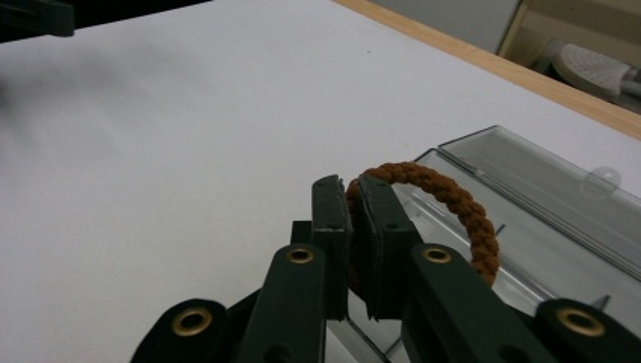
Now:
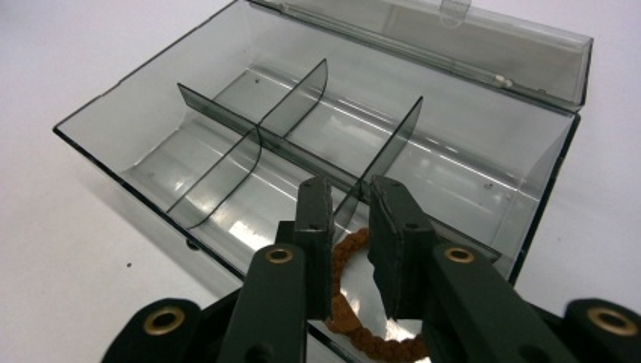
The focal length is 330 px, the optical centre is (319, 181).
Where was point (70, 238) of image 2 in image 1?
hidden
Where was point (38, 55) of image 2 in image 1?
[214, 131]
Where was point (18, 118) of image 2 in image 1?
[199, 193]
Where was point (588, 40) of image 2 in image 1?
out of view
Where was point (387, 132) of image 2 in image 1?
hidden
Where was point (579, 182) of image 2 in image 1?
out of view
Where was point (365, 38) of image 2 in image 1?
[559, 227]
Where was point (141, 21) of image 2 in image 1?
[304, 120]
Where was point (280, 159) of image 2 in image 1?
hidden
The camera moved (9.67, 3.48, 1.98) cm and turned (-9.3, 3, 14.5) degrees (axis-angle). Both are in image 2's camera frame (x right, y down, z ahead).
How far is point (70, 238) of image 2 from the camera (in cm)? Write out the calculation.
Same point in image 1: hidden, so can't triangulate
Depth: about 16.1 cm
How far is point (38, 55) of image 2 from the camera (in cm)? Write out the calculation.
Same point in image 1: (214, 131)
Lens distortion: small
Corrected for the turn = (214, 131) rotated by (9.3, -3, -14.5) degrees = (174, 106)
Shift in x = 174 - 38 = 136 px
Pixels from centre = 174 - 319 = -145 px
Depth = (focal length * move right - pixels from centre * move ahead) / shift = (330 * 9.67 - (-145) * 1.98) / 136 = (3191.1 - (-287.1)) / 136 = 3478.2 / 136 = 25.6 cm
